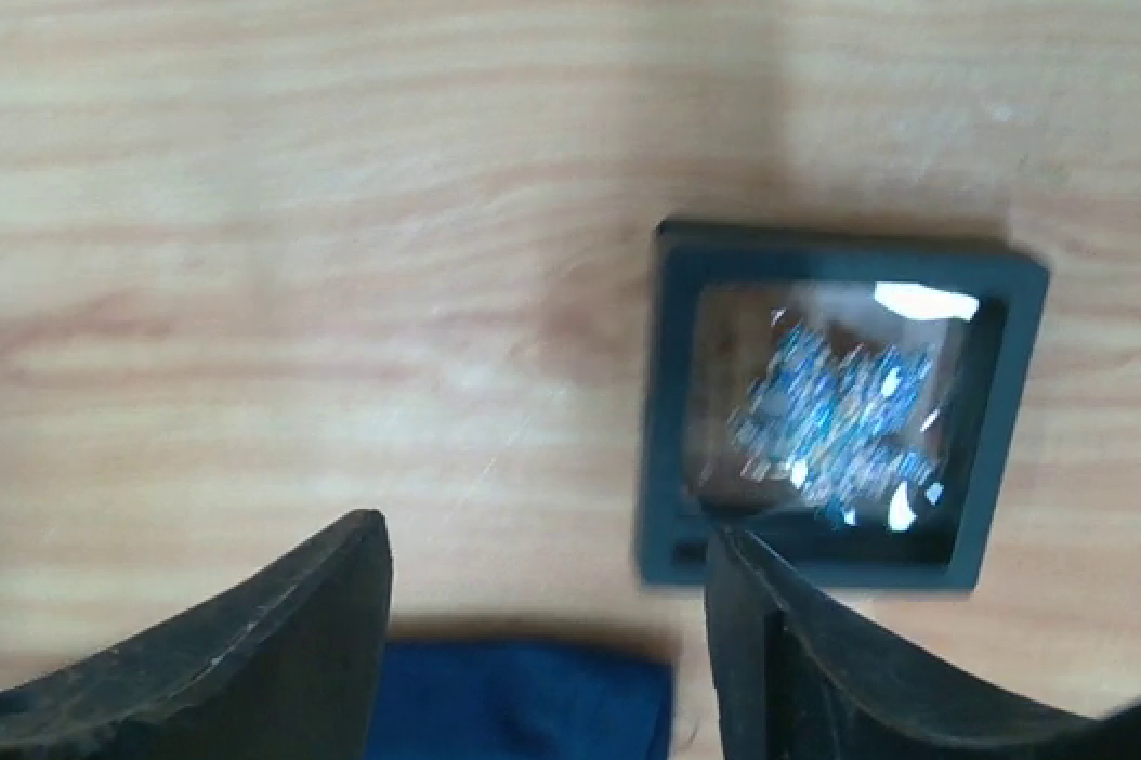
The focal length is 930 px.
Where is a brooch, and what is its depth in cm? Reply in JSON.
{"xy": [836, 412], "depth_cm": 17.9}
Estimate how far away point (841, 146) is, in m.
0.177
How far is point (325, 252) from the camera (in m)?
0.198
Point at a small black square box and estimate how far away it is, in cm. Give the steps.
Pixel: (672, 429)
Endpoints: (646, 401), (1013, 427)
Apparent size = sqrt((1013 - 646)**2 + (427 - 401)**2) = 368 px
Actual size ~ 7.0 cm
Depth = focal length * actual size / apparent size = 930 * 7.0 / 368 = 17.7 cm
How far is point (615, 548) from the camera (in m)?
0.216
